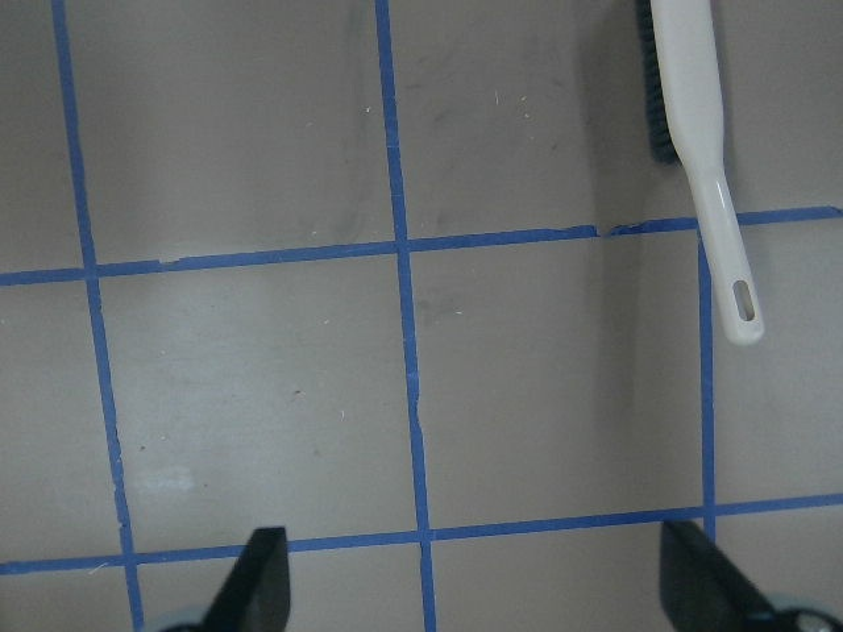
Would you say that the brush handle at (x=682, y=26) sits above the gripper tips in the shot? Yes.
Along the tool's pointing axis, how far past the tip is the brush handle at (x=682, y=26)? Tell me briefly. About 28.0 centimetres.
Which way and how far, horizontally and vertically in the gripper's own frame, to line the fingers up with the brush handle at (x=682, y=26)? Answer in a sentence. To line the gripper up with the brush handle at (x=682, y=26) in its own frame, it should move 16.1 centimetres to the right and 22.8 centimetres up.
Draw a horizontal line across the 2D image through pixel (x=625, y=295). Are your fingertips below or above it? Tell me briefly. The fingertips appear below pixel (x=625, y=295) in the 2D image.
